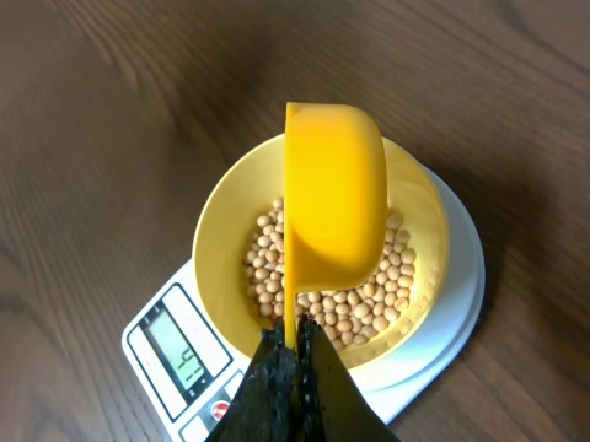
> How much further from the lens than the surface at [505, 173] is the surface at [419, 36]?
5.9 cm
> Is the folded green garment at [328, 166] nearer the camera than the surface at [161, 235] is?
no folded green garment visible
> What's the as-the-crow-flies distance from the surface at [138, 367] to the small round pale-yellow plastic bowl at [215, 240]?
11.8 cm
> How far from the camera would you say the surface at [523, 317] is?
22.2 cm
